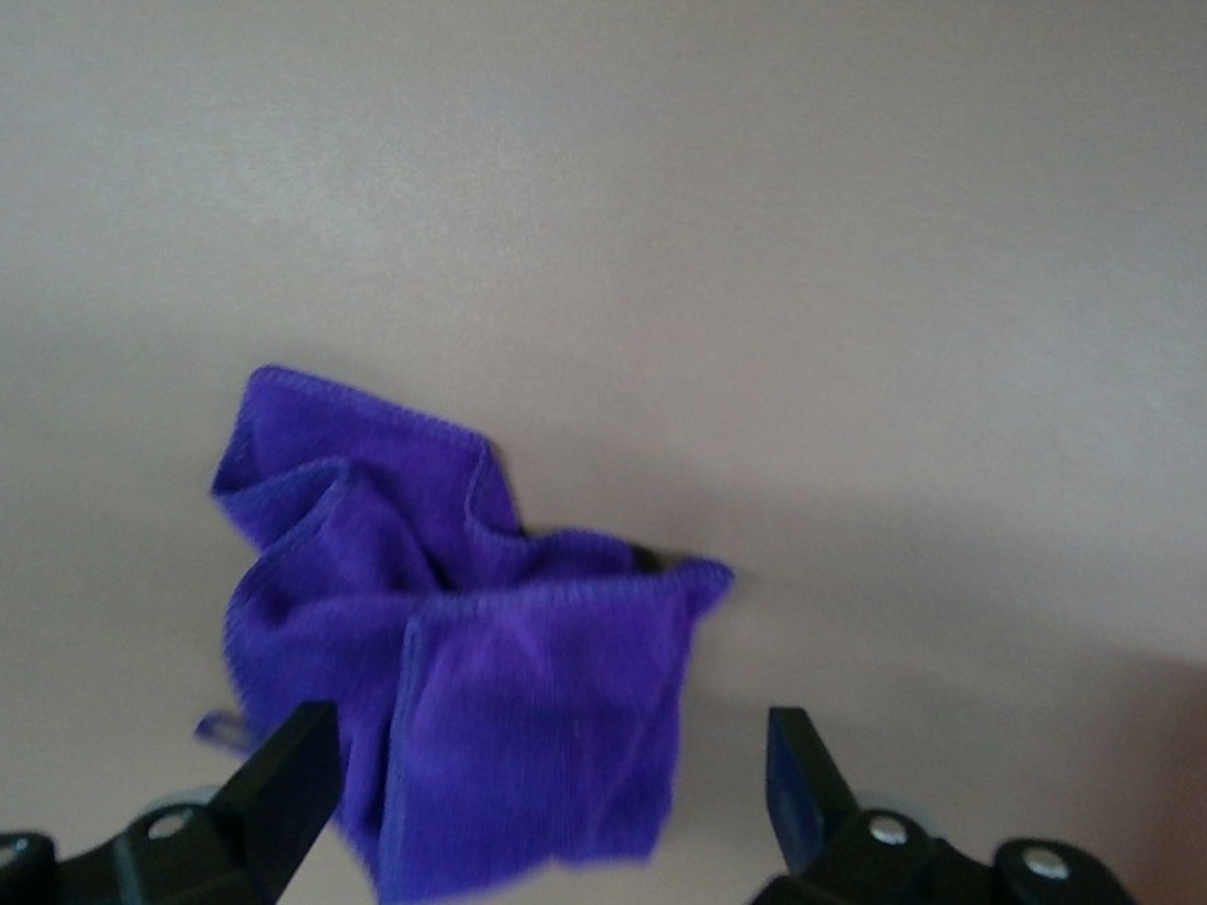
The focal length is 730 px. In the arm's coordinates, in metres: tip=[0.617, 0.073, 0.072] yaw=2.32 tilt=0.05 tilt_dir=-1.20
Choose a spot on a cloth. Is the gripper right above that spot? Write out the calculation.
Cloth: pixel (500, 668)
Spot straight below the gripper: (573, 659)
Error right in the picture ≈ -0.020 m
Error up in the picture ≈ -0.002 m
Picture right, in the arm's axes = (cos(yaw), sin(yaw)) = (cos(2.32), sin(2.32)) = (-0.681, 0.732)
Picture up, in the arm's axes = (-sin(yaw), cos(yaw)) = (-0.732, -0.681)
Move = error right × picture right + error up × picture up = -0.020 × (-0.681, 0.732) + (-0.002) × (-0.732, -0.681) = (0.015, -0.013) m
Goal = tip + move = (0.617, 0.073) + (0.015, -0.013) = (0.632, 0.060) m
Distance to move = √(0.015² + (-0.013)²) = 0.01985 m
Lined up (within 0.02 m)? 0.01985 < 0.02, so yes
